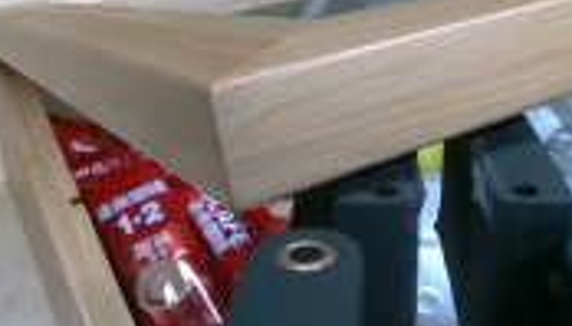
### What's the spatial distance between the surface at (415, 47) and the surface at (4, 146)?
Roughly 23.0 cm.

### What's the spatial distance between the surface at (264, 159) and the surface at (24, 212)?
Roughly 21.9 cm.

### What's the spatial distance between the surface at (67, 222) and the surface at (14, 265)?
Roughly 8.6 cm.

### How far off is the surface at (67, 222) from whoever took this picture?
Roughly 21.4 cm.

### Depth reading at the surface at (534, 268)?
Roughly 7.6 cm.

